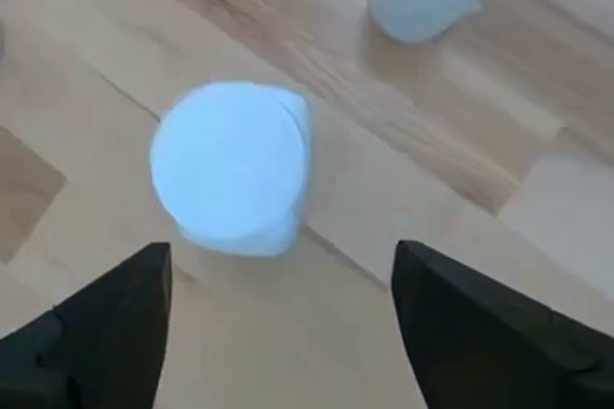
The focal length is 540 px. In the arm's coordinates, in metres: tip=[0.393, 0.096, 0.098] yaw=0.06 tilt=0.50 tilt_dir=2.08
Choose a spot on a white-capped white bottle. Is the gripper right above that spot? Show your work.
White-capped white bottle: at (231, 169)
Going straight down, the gripper lands at: (324, 244)
Offset right in the image ≈ -0.017 m
Offset up in the image ≈ 0.022 m
Image right, in the arm's axes = (cos(yaw), sin(yaw)) = (cos(0.06), sin(0.06)) = (0.998, 0.060)
Image up, in the arm's axes = (-sin(yaw), cos(yaw)) = (-0.060, 0.998)
Move = offset right * image right + offset up * image up = -0.017 * (0.998, 0.060) + 0.022 * (-0.060, 0.998) = (-0.018, 0.021) m
Target = tip + move = (0.393, 0.096) + (-0.018, 0.021) = (0.375, 0.117) m
Distance to move = sqrt((-0.018)^2 + 0.021^2) = 0.028 m
Lined up (within 0.02 m)? 0.028 >= 0.02, so no
